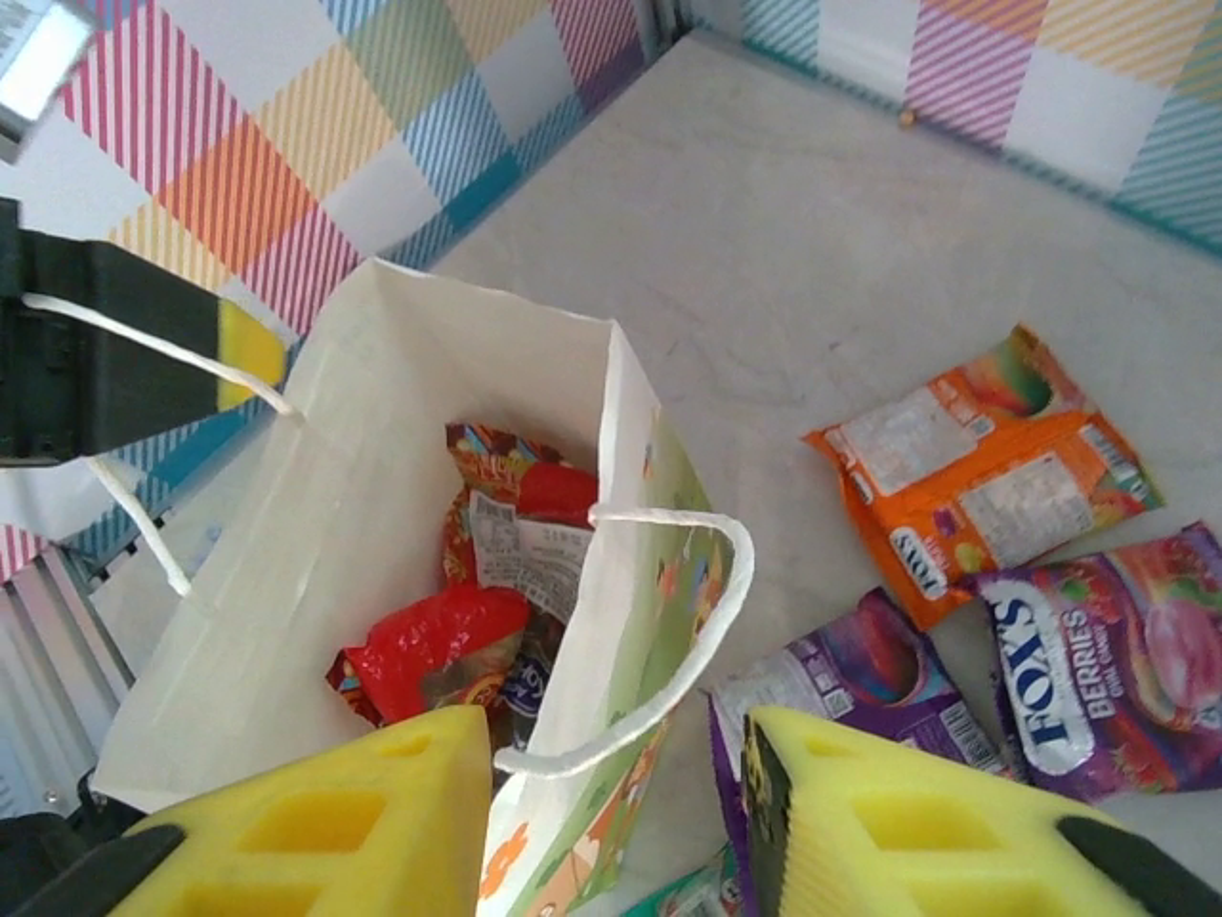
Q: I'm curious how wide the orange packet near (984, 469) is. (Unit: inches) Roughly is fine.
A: 6 in
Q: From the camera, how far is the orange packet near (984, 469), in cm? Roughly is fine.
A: 43 cm
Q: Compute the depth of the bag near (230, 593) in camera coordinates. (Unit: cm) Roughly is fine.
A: 26 cm
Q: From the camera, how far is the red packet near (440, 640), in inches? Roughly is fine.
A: 14 in
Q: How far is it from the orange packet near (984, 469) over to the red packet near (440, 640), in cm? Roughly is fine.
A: 32 cm
